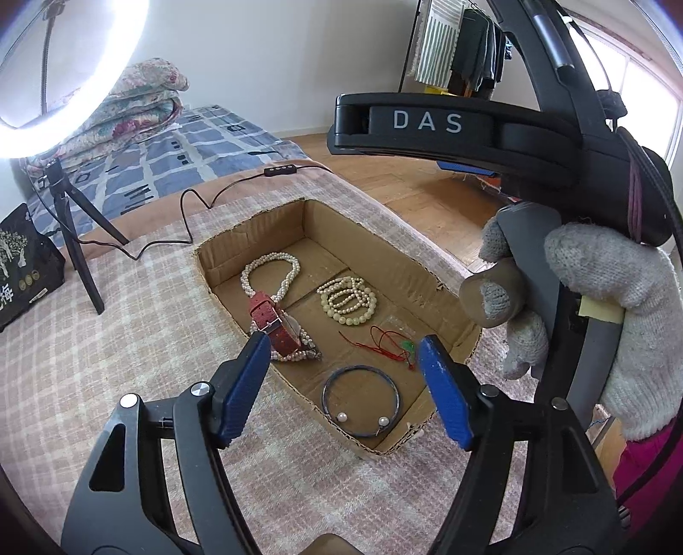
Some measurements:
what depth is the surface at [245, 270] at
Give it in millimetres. Roughly 293 mm from the viewpoint.
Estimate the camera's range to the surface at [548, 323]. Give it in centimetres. Roughly 8.8 cm from the viewpoint.
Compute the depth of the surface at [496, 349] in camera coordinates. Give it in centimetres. Estimated at 27.3 cm.
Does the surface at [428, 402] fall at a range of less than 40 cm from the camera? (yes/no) Yes.
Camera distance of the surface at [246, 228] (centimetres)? Around 28.5 cm.
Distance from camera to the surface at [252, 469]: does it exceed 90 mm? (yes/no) Yes.
